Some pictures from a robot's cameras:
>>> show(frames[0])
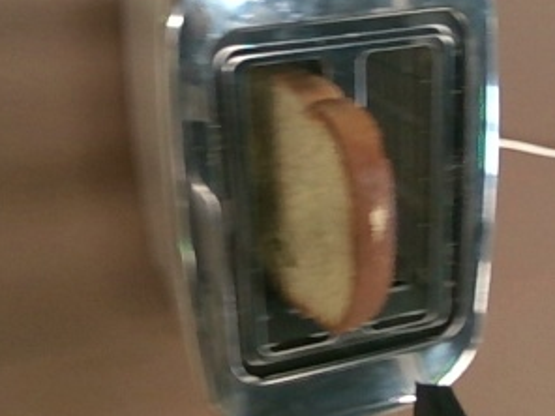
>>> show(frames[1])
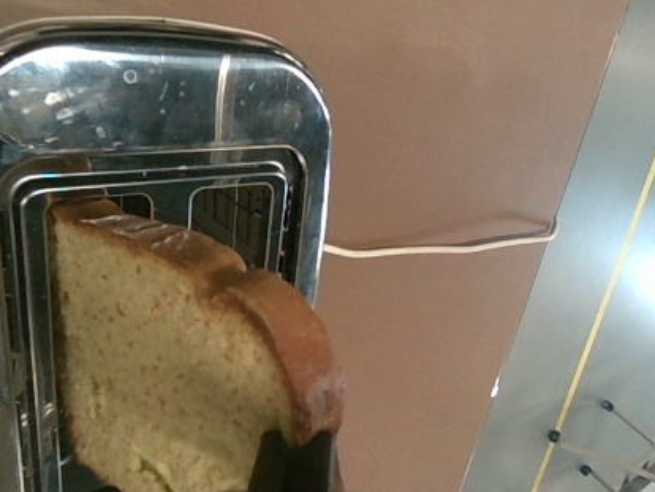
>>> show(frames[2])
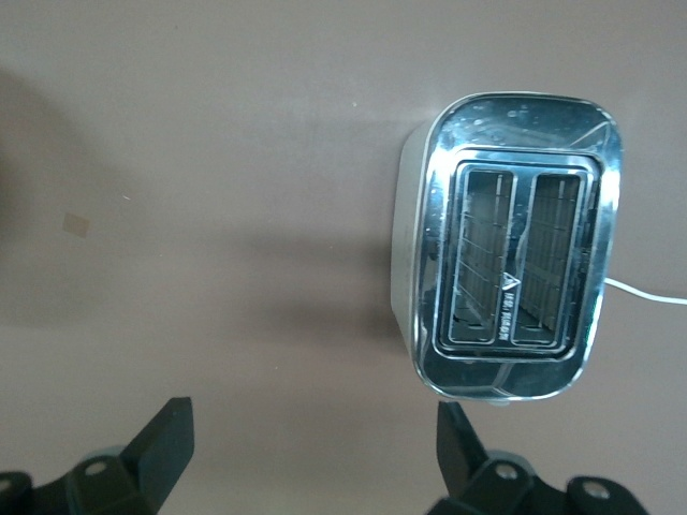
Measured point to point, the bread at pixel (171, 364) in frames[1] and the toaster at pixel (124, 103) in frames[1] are 90 mm apart.
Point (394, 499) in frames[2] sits 583 mm from the camera.
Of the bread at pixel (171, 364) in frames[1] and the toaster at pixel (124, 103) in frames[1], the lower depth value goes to the bread.
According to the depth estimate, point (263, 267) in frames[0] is 339 mm from the camera.
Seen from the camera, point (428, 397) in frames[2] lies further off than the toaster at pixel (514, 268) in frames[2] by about 221 mm.
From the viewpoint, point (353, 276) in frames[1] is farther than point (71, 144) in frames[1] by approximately 378 mm.
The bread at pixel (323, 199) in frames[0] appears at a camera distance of 291 mm.
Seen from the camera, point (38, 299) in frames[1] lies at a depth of 215 mm.
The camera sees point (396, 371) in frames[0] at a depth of 378 mm.
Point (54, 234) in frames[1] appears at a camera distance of 211 mm.
